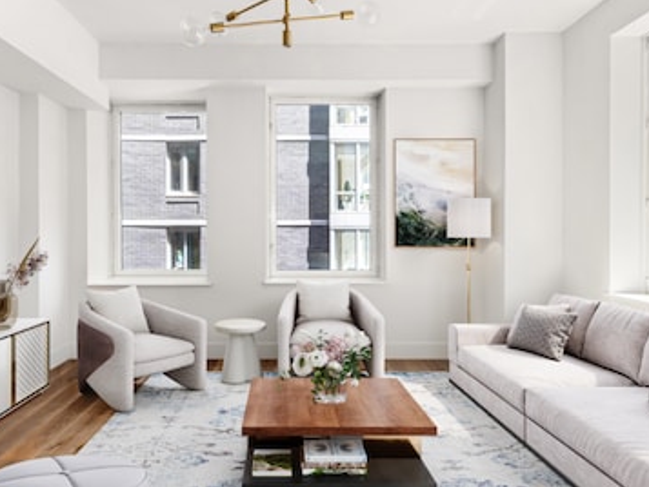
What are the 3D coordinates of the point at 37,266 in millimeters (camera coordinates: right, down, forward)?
(-2187, 172, 4743)

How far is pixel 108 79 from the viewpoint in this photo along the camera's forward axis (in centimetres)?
567

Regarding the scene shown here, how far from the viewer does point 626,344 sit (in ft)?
13.0

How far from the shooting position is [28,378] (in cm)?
444

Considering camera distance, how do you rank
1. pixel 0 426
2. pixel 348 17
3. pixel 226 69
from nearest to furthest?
pixel 348 17 < pixel 0 426 < pixel 226 69

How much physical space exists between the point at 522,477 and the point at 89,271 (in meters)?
4.46

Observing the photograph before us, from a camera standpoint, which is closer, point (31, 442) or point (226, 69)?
point (31, 442)

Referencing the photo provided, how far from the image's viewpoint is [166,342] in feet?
15.6

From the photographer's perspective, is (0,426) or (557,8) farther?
(557,8)

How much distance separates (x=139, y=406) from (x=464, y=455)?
2.24 metres

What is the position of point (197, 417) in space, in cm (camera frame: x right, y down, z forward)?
(-84, 114, 419)

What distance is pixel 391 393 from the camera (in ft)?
11.8

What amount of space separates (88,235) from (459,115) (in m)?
3.75

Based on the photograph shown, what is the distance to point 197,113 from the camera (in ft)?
21.4

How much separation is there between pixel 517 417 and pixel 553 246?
90.2 inches

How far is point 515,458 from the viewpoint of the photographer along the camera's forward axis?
350 centimetres

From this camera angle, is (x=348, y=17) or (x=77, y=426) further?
(x=77, y=426)

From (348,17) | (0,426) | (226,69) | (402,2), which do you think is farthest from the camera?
(226,69)

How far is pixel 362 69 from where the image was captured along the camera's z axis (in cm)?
585

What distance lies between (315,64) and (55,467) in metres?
4.34

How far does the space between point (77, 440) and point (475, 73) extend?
447 cm

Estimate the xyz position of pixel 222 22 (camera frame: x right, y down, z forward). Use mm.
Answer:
(-545, -1175, 3371)

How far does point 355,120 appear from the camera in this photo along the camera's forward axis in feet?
21.5
